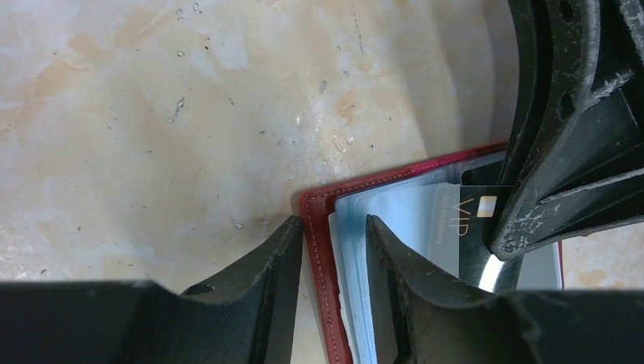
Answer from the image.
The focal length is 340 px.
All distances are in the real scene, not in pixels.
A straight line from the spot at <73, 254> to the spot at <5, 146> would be four centimetres long.
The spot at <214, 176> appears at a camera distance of fourteen centimetres.
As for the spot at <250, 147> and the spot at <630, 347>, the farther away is the spot at <250, 147>.
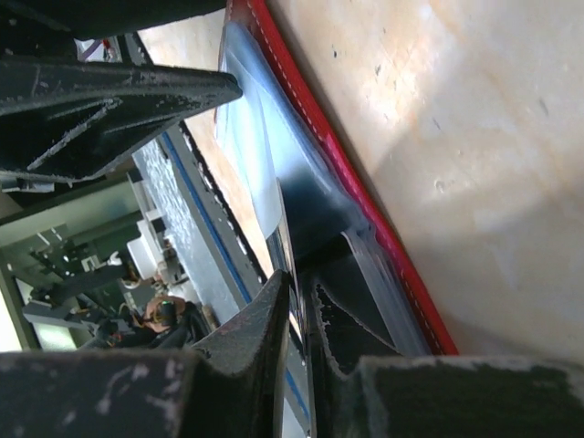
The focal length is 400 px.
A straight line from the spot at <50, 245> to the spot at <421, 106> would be five hundred eighty-two centimetres long.
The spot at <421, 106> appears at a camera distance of eight centimetres.
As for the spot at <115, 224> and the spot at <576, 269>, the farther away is the spot at <115, 224>.
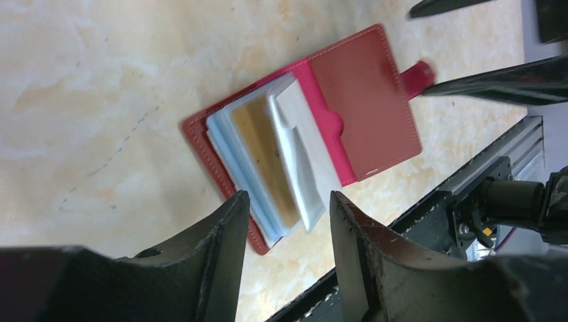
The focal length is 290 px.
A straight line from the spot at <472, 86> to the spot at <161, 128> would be eighteen centimetres long.
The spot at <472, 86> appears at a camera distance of seventeen centimetres.
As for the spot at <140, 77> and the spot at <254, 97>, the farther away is the spot at <254, 97>.
